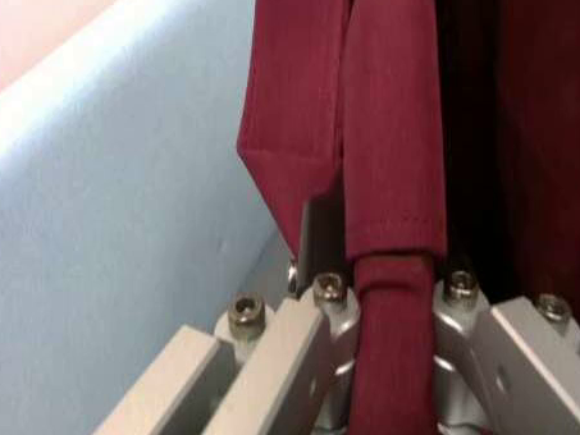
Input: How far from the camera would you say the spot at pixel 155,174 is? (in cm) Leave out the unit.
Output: 59.4
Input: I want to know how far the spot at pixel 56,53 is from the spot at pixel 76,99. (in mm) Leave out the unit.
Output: 62
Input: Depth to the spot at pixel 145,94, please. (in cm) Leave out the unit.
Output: 56.8
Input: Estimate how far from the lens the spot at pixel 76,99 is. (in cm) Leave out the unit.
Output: 51.1
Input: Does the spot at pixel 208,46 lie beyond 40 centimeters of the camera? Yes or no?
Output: yes
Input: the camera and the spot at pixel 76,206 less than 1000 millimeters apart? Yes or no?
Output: yes
